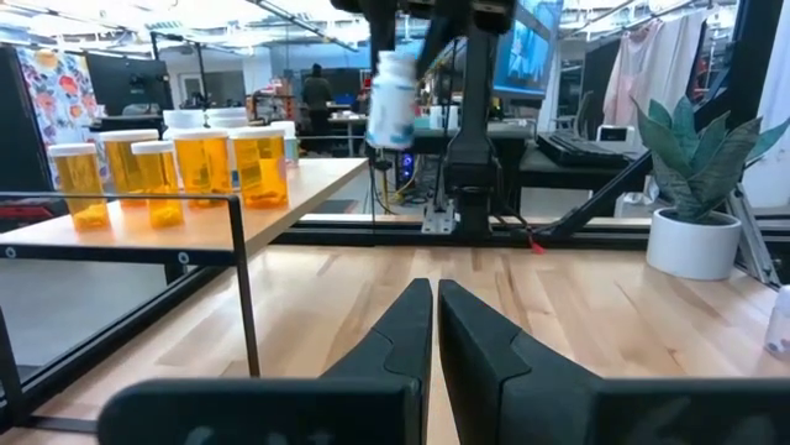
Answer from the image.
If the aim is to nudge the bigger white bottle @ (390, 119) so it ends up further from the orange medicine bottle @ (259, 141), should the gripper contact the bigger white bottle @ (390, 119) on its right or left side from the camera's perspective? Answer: Left
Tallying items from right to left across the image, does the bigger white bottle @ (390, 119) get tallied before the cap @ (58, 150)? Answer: Yes
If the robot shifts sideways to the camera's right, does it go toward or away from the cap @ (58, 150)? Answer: Away from
